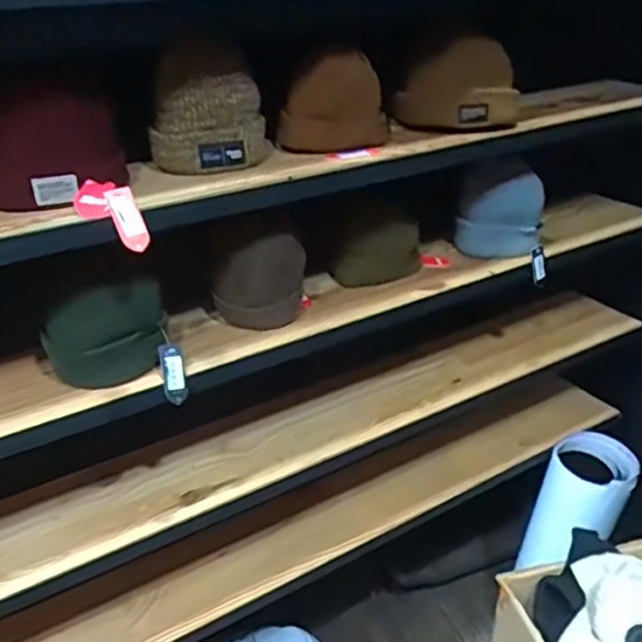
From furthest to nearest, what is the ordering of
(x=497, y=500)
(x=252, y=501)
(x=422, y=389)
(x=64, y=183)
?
(x=497, y=500), (x=422, y=389), (x=252, y=501), (x=64, y=183)

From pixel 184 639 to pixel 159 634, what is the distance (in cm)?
4.6

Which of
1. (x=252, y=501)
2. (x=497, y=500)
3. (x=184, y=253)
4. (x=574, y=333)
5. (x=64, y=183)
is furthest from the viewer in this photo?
(x=497, y=500)

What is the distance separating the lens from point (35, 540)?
0.92 meters

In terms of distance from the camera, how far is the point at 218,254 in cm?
84.7

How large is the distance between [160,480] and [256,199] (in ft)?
1.51

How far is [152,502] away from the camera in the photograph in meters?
0.96

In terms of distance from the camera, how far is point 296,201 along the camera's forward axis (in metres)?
0.83

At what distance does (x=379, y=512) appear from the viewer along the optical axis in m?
1.24

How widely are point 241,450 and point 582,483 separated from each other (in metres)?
0.70

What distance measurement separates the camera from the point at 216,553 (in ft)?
3.85

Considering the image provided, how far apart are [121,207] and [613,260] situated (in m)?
1.06

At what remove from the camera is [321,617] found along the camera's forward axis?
1.72 metres

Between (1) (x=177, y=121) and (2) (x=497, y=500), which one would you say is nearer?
(1) (x=177, y=121)

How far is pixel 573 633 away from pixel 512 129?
667 millimetres

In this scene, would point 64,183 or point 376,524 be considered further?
point 376,524

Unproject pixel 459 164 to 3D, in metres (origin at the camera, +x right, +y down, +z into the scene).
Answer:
(0.198, -0.223, 0.966)

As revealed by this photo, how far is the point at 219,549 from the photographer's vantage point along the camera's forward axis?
1.18 meters

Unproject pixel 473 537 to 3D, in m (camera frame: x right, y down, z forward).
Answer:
(0.407, 0.577, 1.802)

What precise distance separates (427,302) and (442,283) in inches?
1.78

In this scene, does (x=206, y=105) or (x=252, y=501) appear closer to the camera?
(x=206, y=105)

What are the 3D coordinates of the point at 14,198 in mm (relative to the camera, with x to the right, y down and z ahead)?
(-363, -144, 800)

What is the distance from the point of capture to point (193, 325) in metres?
0.95
